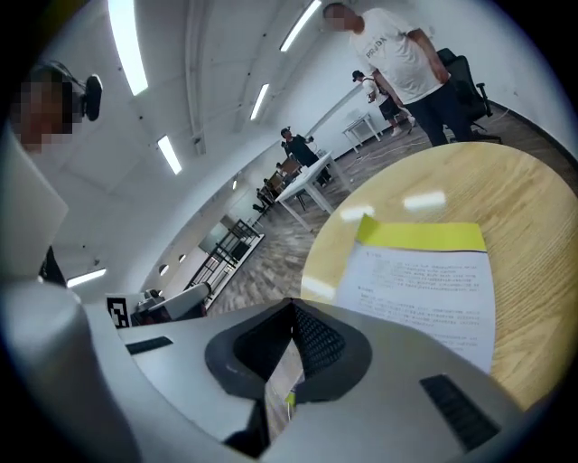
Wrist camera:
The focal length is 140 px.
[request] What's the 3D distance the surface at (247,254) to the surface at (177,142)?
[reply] 363.3 cm
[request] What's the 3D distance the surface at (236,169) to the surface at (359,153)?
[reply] 368.2 cm
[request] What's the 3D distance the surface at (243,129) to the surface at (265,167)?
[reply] 184.9 cm
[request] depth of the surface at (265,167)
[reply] 556.7 cm
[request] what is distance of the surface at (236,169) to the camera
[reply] 395.8 cm
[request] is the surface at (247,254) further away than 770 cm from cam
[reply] No
